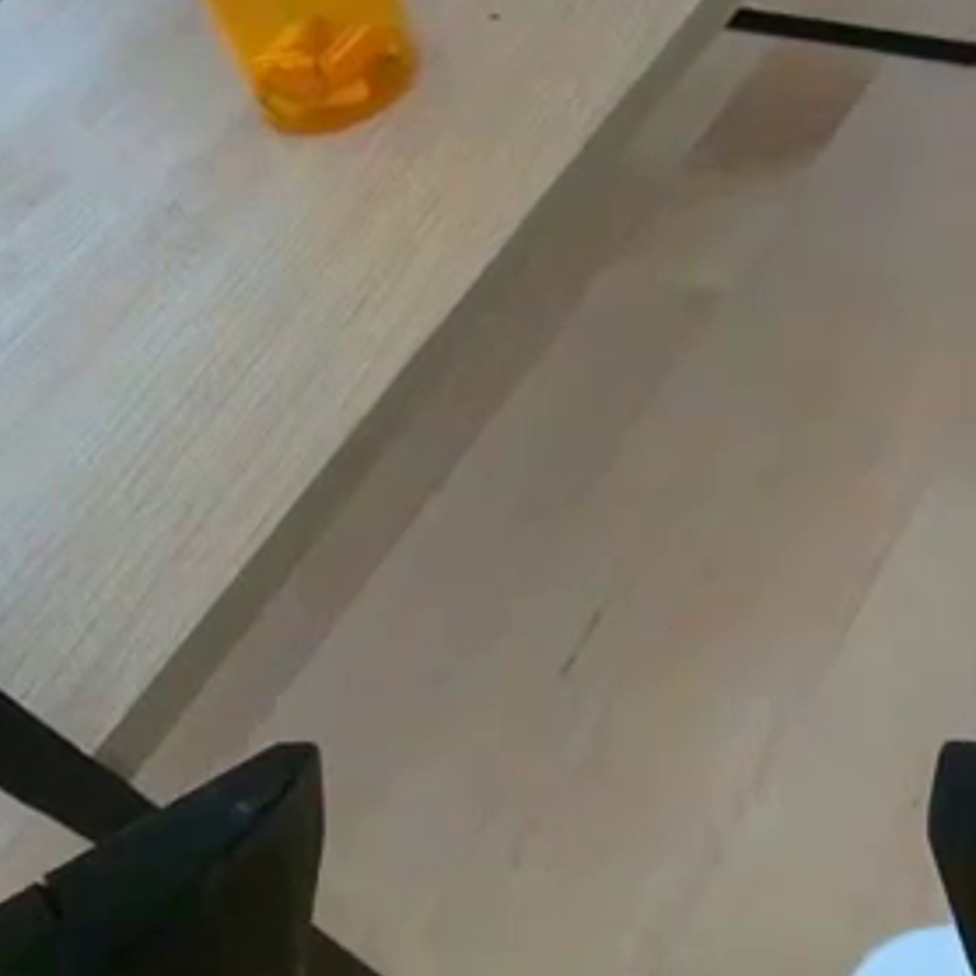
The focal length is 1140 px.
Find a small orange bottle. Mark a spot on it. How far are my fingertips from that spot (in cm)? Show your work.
Where the fingertips would meet: pixel (614, 808), depth ≈ 11.0 cm
Small orange bottle: pixel (309, 19), depth ≈ 22.7 cm
Forward = object depth - fingertip depth = 22.7 - 11.0 = 11.7 cm
Right of the fingertips ≈ -5.0 cm
Down from the fingertips ≈ -13.8 cm
Straight-line distance = √(forward² + right² + down²) = √(11.7² + (-5.0)² + (-13.8)²) = 18.8 cm
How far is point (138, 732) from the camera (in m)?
0.17
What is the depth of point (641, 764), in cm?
31.2
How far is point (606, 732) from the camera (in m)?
0.32
